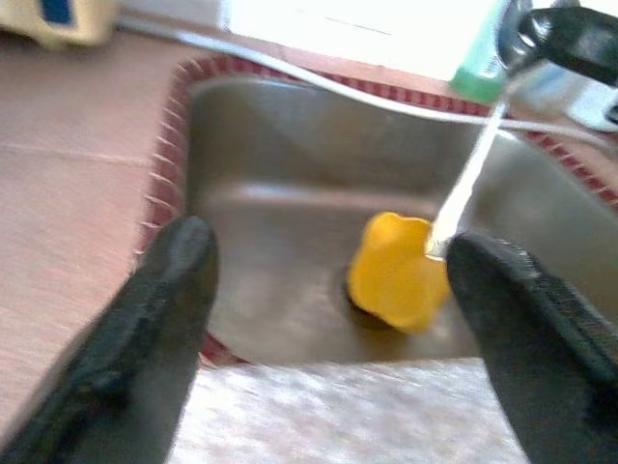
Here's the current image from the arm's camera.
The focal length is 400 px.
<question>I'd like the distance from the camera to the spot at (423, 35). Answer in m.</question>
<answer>0.481</answer>
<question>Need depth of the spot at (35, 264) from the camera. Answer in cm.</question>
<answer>16.4</answer>
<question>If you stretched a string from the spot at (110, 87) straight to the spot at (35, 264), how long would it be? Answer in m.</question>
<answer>0.167</answer>
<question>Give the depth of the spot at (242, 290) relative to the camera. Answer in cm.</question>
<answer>36.5</answer>
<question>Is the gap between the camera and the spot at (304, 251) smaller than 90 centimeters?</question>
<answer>Yes.</answer>
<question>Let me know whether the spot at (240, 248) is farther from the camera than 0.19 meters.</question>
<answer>Yes.</answer>
